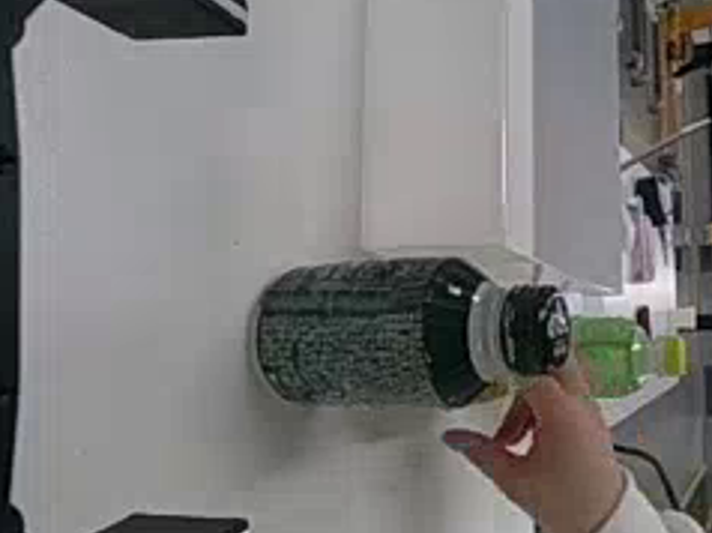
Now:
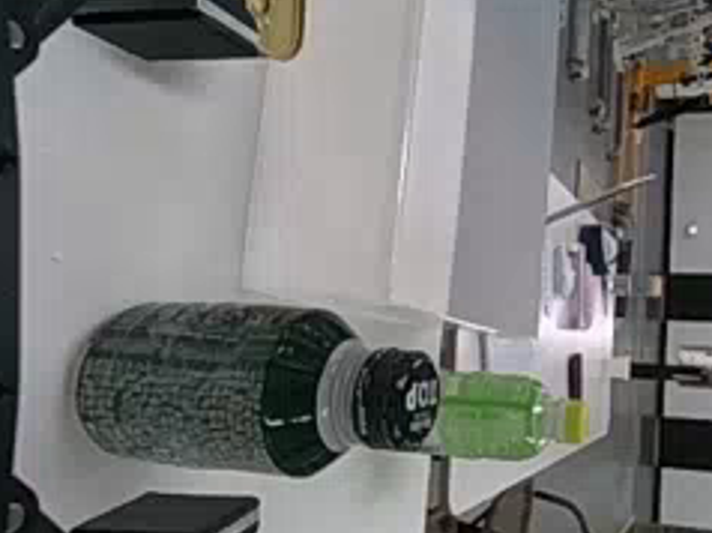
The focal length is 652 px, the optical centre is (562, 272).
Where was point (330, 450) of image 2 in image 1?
[483, 381]
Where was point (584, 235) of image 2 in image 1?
[641, 187]
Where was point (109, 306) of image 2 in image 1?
[269, 272]
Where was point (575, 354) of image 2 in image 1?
[642, 307]
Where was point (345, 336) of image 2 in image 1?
[481, 279]
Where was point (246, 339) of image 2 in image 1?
[399, 287]
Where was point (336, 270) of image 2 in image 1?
[454, 225]
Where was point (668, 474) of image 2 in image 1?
out of view
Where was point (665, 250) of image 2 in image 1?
out of view
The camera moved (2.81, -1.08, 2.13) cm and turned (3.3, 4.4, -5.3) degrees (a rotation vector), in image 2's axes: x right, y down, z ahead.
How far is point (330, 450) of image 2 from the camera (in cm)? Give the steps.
In image 1: (483, 381)
Lens distortion: small
With the camera's turn undone = (483, 381) rotated by (-3.3, -4.4, 5.3) degrees = (419, 411)
Shift in x = 419 - 330 = 89 px
Pixels from centre = 419 - 562 = -143 px
Depth = (focal length * move right - pixels from centre * move ahead) / shift = (652 * 2.81 - (-143) * 2.13) / 89 = (1832.12 - (-304.59)) / 89 = 2136.71 / 89 = 24.0 cm
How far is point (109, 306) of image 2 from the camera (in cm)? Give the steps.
In image 1: (269, 272)
Lens distortion: small
With the camera's turn undone = (269, 272) rotated by (-3.3, -4.4, 5.3) degrees = (206, 280)
Shift in x = 206 - 109 = 97 px
Pixels from centre = 206 - 562 = -356 px
Depth = (focal length * move right - pixels from centre * move ahead) / shift = (652 * 2.81 - (-356) * 2.13) / 97 = (1832.12 - (-758.28)) / 97 = 2590.4 / 97 = 26.7 cm
